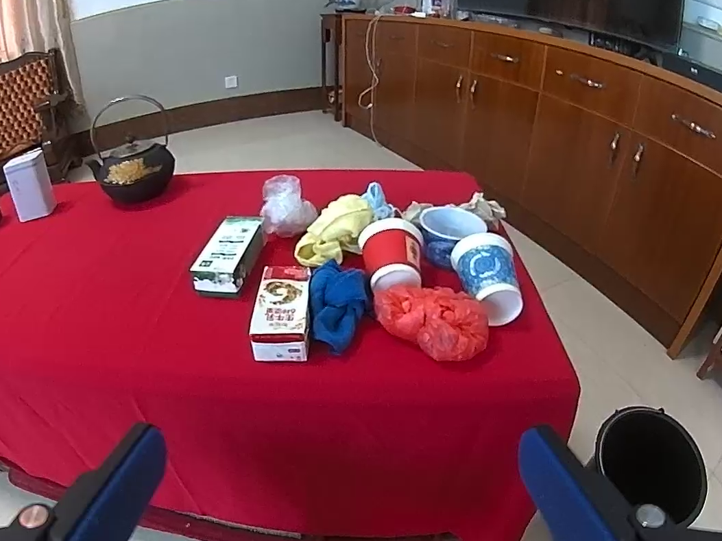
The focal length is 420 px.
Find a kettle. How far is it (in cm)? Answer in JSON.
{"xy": [135, 171], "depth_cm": 62.8}
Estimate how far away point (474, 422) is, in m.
0.38
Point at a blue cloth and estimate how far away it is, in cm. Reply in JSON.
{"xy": [337, 292], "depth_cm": 40.7}
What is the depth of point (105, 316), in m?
0.44
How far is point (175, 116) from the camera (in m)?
2.55
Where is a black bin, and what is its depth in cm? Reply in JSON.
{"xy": [645, 453], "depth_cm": 59.0}
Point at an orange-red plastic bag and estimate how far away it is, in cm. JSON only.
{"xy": [447, 323], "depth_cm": 36.7}
